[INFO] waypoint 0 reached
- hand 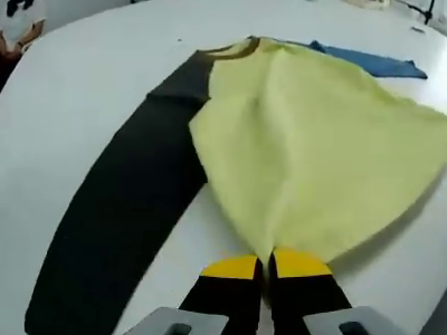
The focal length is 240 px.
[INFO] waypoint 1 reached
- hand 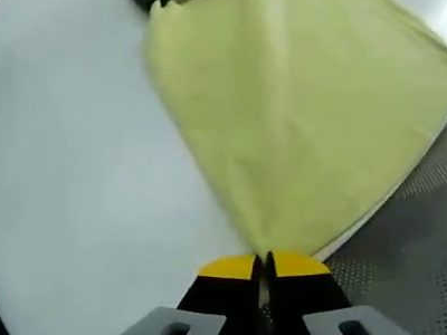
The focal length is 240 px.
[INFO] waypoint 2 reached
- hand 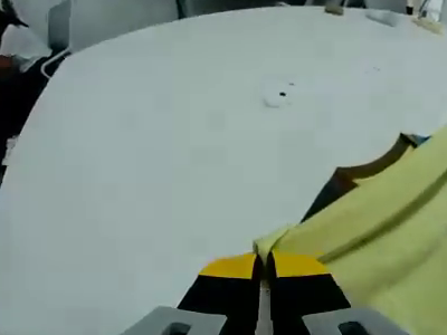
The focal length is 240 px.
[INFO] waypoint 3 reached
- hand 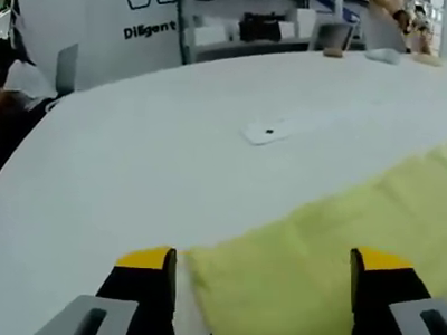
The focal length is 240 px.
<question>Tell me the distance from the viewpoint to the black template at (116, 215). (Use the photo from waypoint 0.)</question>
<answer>Roughly 20 centimetres</answer>
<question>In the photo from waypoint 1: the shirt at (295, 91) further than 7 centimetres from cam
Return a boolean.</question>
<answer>True</answer>
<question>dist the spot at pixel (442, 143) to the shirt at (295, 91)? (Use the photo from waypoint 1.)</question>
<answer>Roughly 15 centimetres</answer>
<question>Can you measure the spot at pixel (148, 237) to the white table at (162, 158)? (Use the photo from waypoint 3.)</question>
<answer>Roughly 11 centimetres</answer>
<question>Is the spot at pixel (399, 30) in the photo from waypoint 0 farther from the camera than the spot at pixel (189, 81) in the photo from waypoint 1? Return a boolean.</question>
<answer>True</answer>
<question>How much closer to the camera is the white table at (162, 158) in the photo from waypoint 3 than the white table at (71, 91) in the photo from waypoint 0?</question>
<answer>7 centimetres</answer>
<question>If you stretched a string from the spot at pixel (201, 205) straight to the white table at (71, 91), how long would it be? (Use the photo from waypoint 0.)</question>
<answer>Roughly 32 centimetres</answer>
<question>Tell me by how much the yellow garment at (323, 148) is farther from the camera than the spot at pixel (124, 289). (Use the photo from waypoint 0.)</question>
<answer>Roughly 6 centimetres</answer>
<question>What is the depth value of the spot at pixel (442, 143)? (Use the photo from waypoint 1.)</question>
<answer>Roughly 15 centimetres</answer>
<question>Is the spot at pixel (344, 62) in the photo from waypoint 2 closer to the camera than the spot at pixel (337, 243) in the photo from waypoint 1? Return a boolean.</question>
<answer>False</answer>
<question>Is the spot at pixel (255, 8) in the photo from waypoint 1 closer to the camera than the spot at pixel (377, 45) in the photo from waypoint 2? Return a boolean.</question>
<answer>True</answer>
